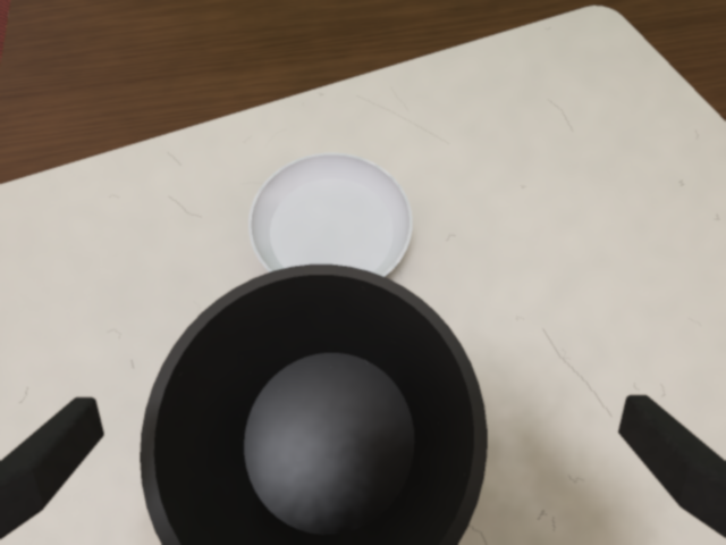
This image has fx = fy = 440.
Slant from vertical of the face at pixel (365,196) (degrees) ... 90
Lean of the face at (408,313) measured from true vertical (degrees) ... 4
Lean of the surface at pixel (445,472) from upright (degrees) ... 5
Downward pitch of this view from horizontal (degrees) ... 66
